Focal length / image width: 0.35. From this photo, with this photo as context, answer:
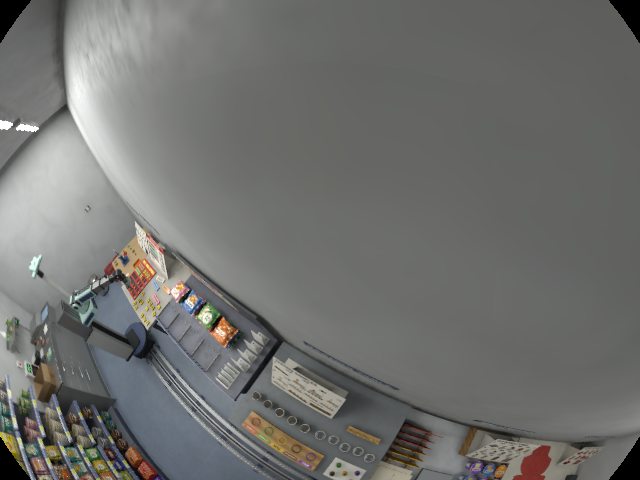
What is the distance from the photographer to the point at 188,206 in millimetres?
392

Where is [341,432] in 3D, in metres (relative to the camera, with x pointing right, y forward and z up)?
(0.121, 0.945, -1.082)

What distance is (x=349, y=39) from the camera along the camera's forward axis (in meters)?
0.074

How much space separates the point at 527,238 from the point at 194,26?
26.0cm

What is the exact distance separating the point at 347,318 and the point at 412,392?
59.8 centimetres

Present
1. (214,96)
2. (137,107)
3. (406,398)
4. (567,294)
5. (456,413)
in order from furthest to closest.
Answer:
(406,398), (456,413), (137,107), (214,96), (567,294)

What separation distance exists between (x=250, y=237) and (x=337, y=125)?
23.4 cm

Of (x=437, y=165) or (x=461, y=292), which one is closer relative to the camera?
(x=437, y=165)

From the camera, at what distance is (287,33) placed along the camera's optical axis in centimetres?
8.2

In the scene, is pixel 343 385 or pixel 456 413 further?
pixel 343 385

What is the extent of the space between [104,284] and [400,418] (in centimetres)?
244.8

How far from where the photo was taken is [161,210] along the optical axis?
63.3cm

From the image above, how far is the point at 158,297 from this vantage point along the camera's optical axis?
1.571 meters

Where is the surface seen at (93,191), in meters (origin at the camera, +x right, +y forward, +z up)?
(-3.430, 2.137, 0.735)

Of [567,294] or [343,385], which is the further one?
[343,385]

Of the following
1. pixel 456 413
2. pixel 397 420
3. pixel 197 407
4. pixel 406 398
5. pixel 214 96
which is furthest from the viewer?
pixel 197 407

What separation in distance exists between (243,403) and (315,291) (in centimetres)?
127.2

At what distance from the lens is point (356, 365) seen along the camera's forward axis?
2.277 ft

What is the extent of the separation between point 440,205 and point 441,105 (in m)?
0.057

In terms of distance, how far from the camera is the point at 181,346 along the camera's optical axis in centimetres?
129.0

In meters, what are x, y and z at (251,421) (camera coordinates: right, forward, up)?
(-0.400, 0.980, -1.060)

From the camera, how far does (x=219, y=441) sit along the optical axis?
4.615 ft

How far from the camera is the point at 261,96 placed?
12.3 cm
